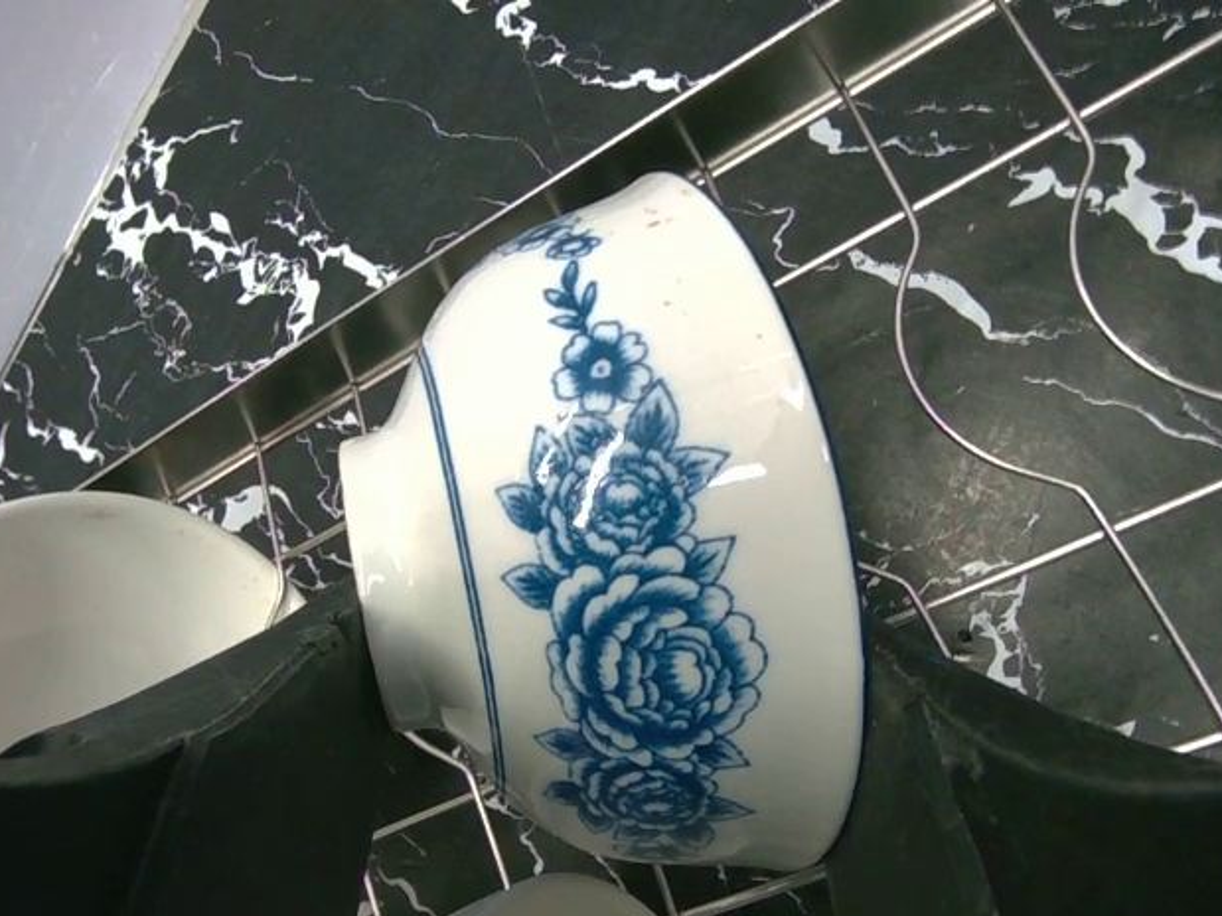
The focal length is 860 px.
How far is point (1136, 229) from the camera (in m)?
0.22
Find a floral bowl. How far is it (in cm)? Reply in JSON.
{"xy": [593, 494], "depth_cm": 10.2}
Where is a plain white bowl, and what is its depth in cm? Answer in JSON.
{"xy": [70, 593], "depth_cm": 21.1}
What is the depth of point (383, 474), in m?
0.12
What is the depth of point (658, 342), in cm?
10.3
